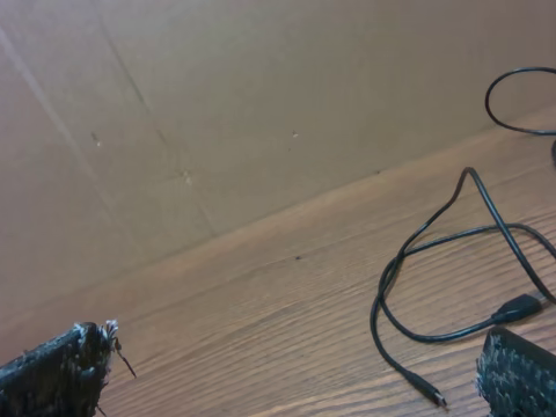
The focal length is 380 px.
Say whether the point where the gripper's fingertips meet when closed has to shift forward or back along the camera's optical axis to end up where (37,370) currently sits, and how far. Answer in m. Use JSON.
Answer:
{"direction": "back", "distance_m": 0.023}

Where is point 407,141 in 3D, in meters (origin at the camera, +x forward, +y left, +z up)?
(0.593, -0.208, 0.107)

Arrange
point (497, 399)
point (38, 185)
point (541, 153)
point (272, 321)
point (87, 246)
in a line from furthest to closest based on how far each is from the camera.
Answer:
point (87, 246) → point (38, 185) → point (541, 153) → point (272, 321) → point (497, 399)

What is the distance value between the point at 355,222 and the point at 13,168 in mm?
552

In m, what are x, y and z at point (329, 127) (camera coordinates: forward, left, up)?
(0.588, -0.082, 0.127)

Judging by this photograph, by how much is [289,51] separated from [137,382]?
468 mm

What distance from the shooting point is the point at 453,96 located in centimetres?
56.3

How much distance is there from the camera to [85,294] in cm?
68.6

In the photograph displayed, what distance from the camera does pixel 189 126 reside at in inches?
23.40

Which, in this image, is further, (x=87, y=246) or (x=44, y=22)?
(x=87, y=246)

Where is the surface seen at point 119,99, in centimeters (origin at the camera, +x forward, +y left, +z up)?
(58.1, 23.9, 16.6)

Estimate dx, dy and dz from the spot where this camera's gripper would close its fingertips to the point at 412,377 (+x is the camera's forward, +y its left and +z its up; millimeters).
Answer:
(173, -93, -88)

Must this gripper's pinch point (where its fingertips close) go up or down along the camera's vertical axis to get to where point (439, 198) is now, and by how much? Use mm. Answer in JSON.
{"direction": "up", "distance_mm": 47}

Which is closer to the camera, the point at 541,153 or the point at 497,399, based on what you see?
the point at 497,399

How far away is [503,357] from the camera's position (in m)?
0.08

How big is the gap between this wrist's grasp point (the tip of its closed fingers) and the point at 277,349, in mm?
285

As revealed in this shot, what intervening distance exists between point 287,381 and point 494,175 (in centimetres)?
35.4

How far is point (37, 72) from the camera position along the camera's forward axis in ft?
1.87

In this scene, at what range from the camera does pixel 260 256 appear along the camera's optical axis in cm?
53.4

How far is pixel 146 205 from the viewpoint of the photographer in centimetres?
64.9

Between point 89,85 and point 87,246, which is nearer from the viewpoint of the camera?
point 89,85

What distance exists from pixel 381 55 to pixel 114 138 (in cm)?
43.0

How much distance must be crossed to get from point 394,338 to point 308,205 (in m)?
0.33

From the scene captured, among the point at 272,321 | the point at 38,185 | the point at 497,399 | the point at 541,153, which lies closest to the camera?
the point at 497,399

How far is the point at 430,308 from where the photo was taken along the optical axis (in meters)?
0.32

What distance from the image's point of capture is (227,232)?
658 mm

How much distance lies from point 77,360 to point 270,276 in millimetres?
405
